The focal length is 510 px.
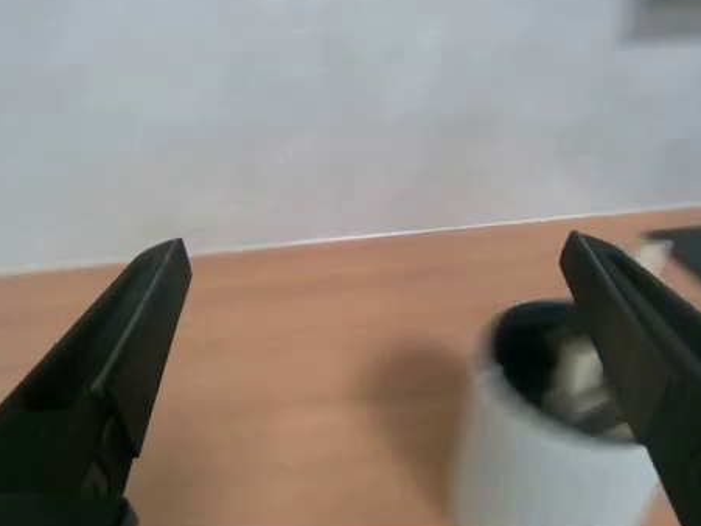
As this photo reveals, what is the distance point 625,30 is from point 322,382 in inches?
27.72

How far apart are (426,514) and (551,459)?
0.184 metres

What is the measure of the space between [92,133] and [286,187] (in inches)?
11.69

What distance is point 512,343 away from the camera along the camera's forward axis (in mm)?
407

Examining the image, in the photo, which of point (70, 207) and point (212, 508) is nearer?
point (212, 508)

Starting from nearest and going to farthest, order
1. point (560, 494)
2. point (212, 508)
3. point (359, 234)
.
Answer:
point (560, 494) → point (212, 508) → point (359, 234)

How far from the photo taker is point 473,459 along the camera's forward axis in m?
0.404

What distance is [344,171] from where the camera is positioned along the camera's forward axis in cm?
83.2

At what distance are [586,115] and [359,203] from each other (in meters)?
0.410

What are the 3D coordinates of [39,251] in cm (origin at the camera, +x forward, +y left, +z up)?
(81.4, 51.1, 1.9)

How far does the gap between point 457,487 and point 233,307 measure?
1.350 feet

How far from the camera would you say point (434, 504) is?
1.599ft

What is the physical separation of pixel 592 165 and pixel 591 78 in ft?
0.539

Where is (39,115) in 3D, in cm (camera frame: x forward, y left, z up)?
(69.7, 43.6, 20.6)

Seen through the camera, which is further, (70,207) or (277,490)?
(70,207)

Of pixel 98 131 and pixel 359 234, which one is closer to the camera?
pixel 98 131

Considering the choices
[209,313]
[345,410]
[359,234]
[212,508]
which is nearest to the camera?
[212,508]

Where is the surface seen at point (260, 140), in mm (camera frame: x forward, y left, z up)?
(777, 138, 187)

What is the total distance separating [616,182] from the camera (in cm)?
95.4

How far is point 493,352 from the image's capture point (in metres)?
0.381

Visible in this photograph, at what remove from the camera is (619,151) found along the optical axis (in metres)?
0.913

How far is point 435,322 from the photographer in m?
0.712

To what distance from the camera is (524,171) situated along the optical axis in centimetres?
89.9
